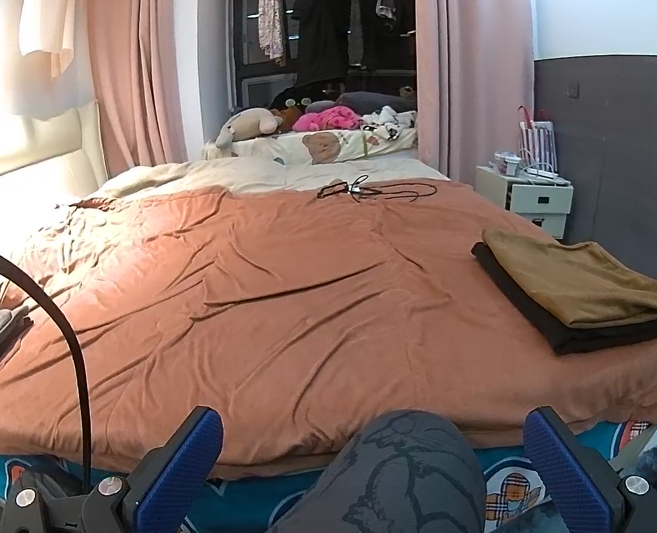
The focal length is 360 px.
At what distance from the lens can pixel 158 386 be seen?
41.5cm

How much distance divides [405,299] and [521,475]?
287 millimetres

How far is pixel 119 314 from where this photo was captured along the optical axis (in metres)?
0.576

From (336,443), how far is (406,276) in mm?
291

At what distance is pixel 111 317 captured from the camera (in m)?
0.568

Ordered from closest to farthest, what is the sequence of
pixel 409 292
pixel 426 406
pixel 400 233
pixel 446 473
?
pixel 446 473 → pixel 426 406 → pixel 409 292 → pixel 400 233

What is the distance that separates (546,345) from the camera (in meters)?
0.386

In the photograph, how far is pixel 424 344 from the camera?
16.51 inches

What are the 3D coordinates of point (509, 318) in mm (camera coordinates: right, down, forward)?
(231, 64, 436)

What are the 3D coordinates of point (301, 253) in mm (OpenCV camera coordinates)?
(-50, -24, 676)

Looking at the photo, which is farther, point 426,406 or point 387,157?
point 387,157

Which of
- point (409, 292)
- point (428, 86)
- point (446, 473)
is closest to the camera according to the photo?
point (446, 473)

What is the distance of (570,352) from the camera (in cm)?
36.7

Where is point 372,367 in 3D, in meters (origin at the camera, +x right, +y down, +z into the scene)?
(0.047, 0.111, 0.401)

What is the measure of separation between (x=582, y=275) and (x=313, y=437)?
1.396ft

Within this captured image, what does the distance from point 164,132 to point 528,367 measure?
1699 mm

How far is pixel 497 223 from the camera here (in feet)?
2.418

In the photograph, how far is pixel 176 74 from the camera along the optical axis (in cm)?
147.7

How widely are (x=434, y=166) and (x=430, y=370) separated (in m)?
1.292

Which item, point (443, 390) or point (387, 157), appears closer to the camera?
point (443, 390)

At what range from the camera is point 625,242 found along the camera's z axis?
1.120 metres

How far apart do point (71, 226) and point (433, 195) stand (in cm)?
104.7

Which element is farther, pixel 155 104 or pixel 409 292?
pixel 155 104
